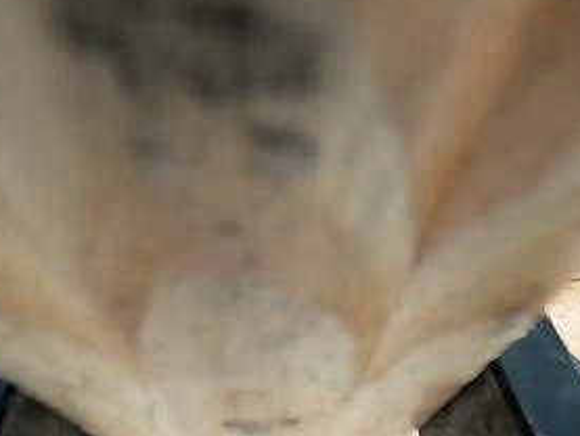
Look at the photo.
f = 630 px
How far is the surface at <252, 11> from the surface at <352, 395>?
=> 4.0 centimetres
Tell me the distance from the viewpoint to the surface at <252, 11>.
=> About 4.2 centimetres from the camera.
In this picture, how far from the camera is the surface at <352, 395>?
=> The depth is 6.5 centimetres.
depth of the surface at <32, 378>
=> Looks like 6.2 centimetres.
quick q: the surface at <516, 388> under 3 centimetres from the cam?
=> No.
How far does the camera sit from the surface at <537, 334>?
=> Depth: 7.0 centimetres.
